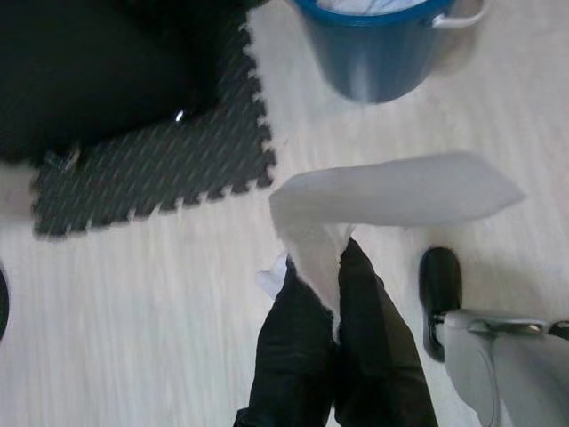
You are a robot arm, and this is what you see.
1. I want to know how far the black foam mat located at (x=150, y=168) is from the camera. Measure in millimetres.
~760 millimetres
